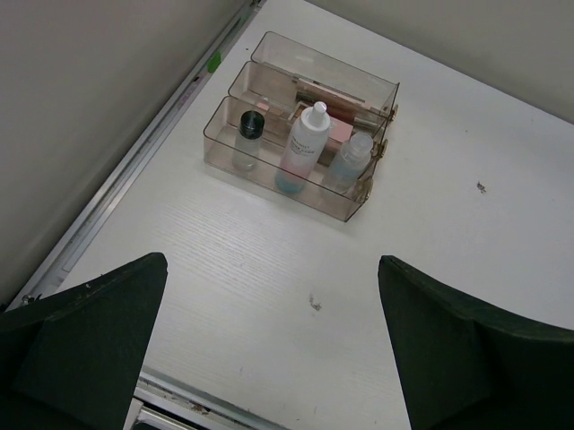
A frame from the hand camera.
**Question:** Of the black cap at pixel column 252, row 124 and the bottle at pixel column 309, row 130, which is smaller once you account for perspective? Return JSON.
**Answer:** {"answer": "black cap"}

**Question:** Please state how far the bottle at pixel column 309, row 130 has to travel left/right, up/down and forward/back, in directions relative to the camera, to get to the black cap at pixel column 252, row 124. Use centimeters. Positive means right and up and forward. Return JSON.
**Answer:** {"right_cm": -6.6, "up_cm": 1.7, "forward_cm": 4.0}

